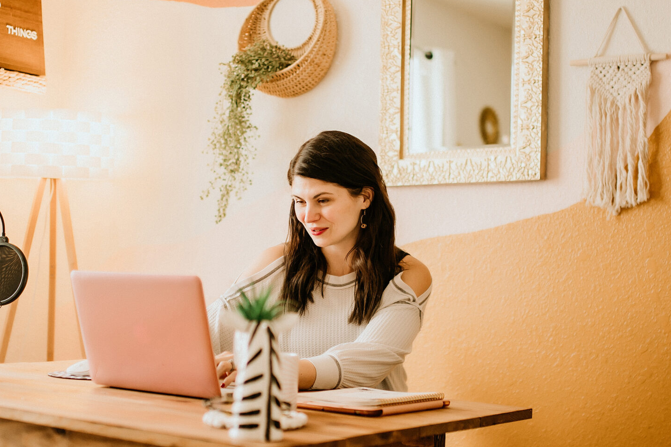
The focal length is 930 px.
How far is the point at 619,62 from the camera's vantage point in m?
2.45

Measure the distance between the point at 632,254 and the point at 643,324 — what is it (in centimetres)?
18

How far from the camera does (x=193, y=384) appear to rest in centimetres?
159

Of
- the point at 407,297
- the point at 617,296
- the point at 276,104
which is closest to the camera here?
the point at 407,297

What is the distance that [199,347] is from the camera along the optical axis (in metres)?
1.54

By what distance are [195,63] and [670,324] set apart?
1813 millimetres

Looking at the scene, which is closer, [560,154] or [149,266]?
[560,154]

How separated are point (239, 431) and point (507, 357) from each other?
1500 mm

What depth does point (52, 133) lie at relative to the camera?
3.13 m

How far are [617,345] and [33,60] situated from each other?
227 cm

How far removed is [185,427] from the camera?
1.29 meters

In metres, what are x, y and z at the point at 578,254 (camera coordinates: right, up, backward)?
(0.63, -0.08, -2.49)

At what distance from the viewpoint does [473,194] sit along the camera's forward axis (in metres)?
2.67

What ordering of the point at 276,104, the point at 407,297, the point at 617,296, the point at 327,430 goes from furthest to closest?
the point at 276,104 > the point at 617,296 > the point at 407,297 > the point at 327,430

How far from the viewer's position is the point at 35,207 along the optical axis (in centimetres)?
330

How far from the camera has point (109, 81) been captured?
3487 mm

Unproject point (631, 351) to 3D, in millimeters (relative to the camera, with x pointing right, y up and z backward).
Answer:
(746, -325, -2407)

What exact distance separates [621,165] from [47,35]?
223 centimetres

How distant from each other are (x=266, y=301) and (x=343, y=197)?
92 centimetres

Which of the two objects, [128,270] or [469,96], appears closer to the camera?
[469,96]

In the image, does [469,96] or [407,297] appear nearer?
[407,297]

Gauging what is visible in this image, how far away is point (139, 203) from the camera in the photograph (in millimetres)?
3392

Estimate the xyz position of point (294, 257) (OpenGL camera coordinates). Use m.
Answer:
(-0.10, -0.08, -2.26)
